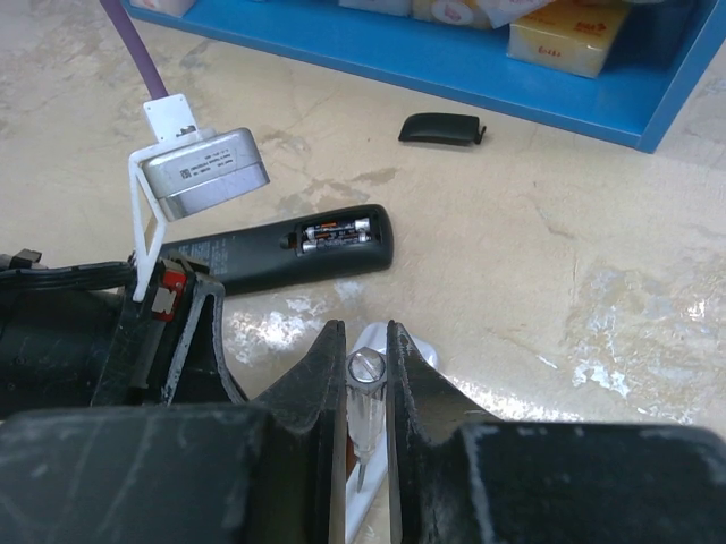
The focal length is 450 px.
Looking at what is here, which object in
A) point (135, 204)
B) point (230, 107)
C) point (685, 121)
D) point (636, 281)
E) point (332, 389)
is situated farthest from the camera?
point (230, 107)

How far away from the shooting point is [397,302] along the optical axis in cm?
28.7

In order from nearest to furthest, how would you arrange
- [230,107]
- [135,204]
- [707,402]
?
1. [135,204]
2. [707,402]
3. [230,107]

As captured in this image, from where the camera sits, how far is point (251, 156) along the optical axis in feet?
0.552

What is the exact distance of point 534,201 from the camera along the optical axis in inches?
11.77

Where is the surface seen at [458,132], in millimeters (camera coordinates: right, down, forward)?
(62, -105, 318)

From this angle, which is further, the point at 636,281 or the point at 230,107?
the point at 230,107

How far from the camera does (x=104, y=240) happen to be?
0.350m

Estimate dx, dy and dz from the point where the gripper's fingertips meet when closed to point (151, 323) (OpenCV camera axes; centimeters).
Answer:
(-8.3, -0.1, 2.1)

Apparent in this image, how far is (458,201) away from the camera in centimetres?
30.9

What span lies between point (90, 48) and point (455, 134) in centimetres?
39.7

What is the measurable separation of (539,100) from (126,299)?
0.963 feet

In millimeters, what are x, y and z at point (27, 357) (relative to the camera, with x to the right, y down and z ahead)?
(-121, 28, 154)

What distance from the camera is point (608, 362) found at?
25.1cm

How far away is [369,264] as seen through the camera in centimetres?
29.0

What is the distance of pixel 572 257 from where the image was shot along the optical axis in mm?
279

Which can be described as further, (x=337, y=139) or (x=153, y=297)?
(x=337, y=139)

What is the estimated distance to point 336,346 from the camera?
117 mm

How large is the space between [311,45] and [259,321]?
244mm

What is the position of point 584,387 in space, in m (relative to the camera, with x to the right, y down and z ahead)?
(0.119, 0.061, 0.248)

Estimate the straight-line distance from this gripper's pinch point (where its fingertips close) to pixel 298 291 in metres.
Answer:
0.161

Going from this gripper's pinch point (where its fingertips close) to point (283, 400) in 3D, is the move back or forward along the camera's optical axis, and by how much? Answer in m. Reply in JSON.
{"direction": "back", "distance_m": 0.065}

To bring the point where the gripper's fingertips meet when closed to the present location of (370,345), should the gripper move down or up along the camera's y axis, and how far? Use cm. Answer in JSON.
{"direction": "down", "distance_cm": 2.0}

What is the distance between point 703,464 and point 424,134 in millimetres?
315

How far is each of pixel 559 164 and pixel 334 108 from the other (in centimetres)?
18.0

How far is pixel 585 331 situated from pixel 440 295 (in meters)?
0.088

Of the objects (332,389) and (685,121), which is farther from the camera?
(685,121)
